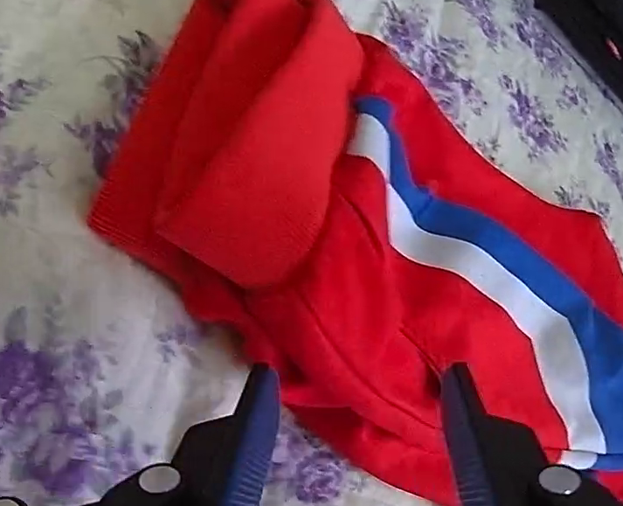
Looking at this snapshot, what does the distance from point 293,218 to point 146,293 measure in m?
0.048

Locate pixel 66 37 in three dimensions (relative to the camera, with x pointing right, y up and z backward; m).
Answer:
(-0.081, 0.069, -0.152)

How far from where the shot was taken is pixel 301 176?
5.95 inches

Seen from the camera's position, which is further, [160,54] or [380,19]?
[380,19]

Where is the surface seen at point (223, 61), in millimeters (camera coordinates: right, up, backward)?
(-28, 58, -155)

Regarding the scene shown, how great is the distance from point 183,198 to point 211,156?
1.4cm

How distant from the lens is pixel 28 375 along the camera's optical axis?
0.402 ft

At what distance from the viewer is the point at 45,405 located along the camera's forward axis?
12.4 centimetres

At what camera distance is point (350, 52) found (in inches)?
7.09

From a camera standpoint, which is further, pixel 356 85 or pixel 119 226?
pixel 356 85

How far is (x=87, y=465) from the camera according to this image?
128 mm

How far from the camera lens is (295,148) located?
0.152 meters

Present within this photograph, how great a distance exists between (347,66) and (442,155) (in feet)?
0.229

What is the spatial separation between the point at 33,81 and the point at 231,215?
0.249 ft

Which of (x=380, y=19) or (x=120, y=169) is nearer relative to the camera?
(x=120, y=169)

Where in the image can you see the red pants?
(365, 232)

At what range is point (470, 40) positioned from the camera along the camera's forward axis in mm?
299

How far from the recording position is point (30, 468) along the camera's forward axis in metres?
0.117
